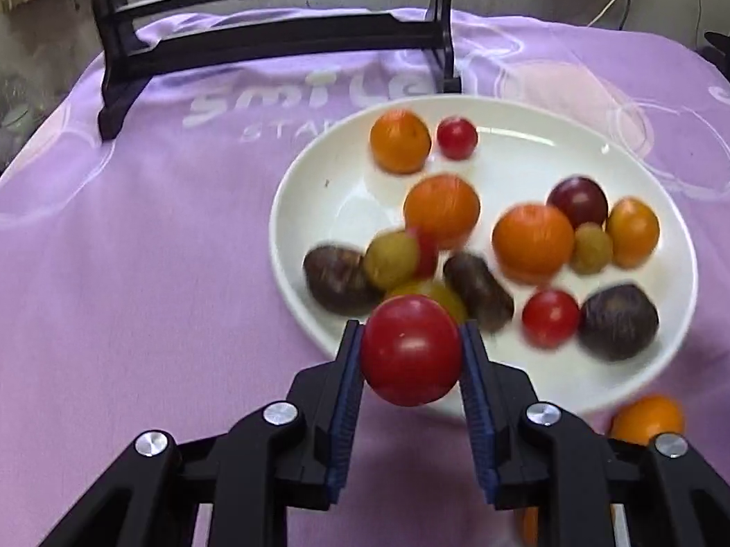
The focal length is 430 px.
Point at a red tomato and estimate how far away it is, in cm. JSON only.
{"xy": [412, 359], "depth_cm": 10.2}
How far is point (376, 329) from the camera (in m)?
0.11
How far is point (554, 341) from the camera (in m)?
0.20
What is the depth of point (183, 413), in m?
0.18
